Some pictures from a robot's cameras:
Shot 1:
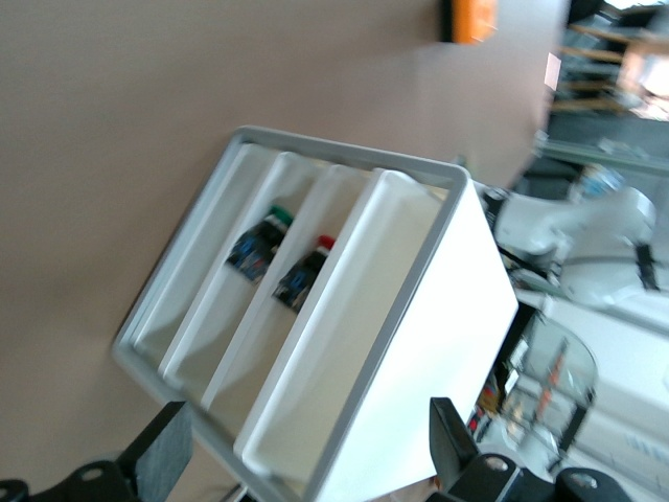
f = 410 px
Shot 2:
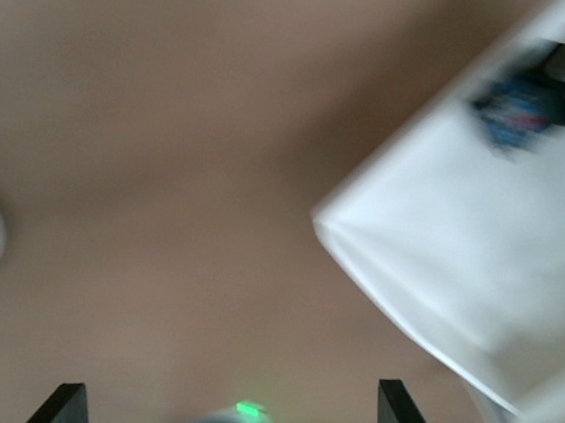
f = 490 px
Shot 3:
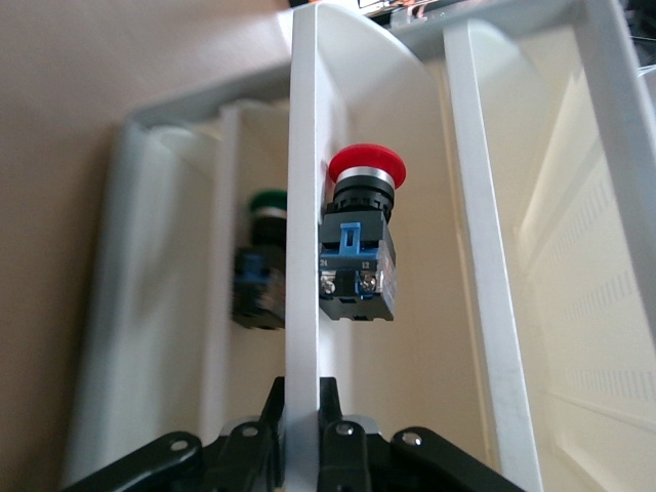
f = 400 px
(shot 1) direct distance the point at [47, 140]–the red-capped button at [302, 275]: 9.5 in
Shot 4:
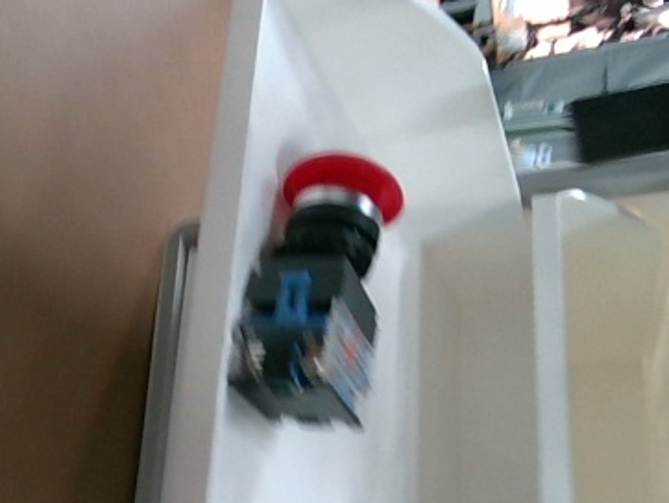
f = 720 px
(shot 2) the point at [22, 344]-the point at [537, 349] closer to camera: The point at [537, 349]
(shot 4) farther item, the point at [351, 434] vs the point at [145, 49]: The point at [145, 49]
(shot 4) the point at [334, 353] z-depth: 7.8 in
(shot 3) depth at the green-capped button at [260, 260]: 8.4 in
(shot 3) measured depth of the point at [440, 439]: 4.3 in
